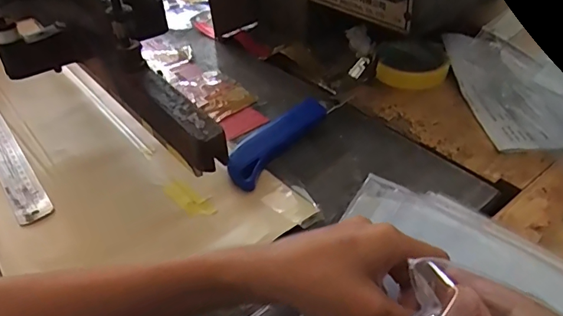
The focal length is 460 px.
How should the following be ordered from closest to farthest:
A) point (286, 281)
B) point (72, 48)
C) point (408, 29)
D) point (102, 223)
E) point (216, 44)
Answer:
point (286, 281), point (102, 223), point (72, 48), point (408, 29), point (216, 44)

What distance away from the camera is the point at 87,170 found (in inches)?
16.37

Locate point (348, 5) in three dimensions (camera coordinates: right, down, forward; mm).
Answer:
(75, -172, 518)

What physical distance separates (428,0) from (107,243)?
382 millimetres

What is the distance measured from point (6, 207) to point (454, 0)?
484 mm

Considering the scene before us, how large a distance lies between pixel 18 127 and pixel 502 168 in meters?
0.480

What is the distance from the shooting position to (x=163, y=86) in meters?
0.362

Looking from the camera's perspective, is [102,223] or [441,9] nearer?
[102,223]

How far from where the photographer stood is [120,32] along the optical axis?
360mm

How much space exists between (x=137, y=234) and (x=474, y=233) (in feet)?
0.839

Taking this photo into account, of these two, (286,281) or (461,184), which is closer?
(286,281)

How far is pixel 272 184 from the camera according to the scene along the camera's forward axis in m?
0.404

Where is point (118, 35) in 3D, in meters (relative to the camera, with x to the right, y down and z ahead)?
(-0.128, -0.097, 0.362)

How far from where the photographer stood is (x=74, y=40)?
0.425 meters

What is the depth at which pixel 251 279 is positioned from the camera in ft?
0.780

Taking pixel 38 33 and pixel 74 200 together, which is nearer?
pixel 74 200

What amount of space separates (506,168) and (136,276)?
13.43 inches

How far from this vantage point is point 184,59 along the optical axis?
2.003 ft

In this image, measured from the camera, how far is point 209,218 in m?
0.380

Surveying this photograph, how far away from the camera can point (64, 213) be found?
0.384 m

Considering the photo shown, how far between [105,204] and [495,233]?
0.304 meters

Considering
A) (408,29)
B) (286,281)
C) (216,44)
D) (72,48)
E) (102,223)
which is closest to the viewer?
(286,281)

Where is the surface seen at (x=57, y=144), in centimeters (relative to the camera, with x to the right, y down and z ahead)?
(-22.1, -1.3, 45.6)
